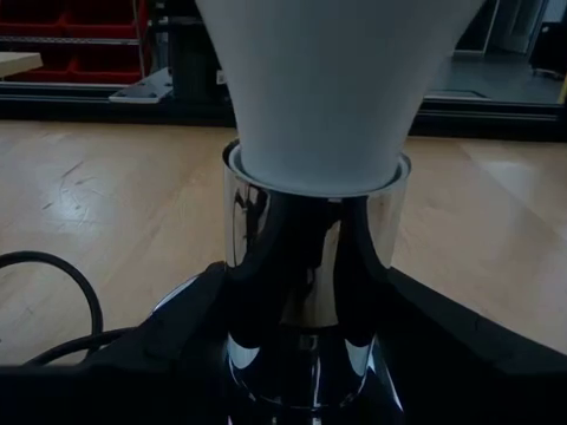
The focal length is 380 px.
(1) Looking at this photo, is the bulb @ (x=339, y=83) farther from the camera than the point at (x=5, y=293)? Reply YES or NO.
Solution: NO.
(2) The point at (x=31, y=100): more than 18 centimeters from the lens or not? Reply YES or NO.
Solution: YES.
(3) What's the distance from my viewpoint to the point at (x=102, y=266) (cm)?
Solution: 19.9 centimeters.
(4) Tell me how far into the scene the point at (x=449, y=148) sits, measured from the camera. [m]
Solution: About 0.382 meters from the camera.
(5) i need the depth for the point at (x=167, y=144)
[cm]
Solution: It's roughly 36.2 centimeters from the lens.
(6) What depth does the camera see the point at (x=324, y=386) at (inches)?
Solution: 3.7 inches.
